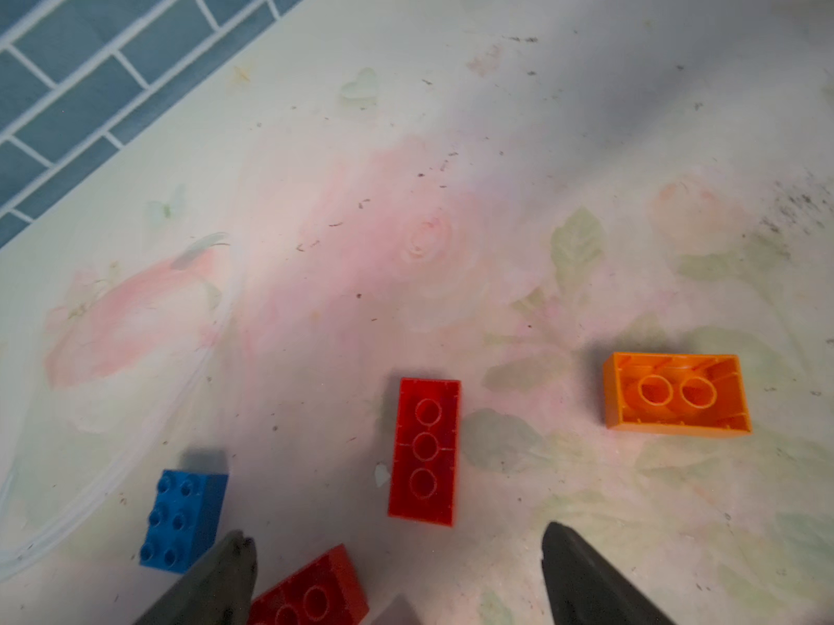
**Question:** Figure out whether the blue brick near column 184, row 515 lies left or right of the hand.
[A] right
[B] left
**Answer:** [B] left

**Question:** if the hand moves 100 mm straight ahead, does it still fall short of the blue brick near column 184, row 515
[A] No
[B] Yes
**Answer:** [A] No

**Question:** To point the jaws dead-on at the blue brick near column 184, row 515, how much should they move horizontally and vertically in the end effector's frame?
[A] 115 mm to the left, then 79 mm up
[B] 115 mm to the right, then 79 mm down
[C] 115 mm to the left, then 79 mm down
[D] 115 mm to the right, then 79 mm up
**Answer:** [C] 115 mm to the left, then 79 mm down

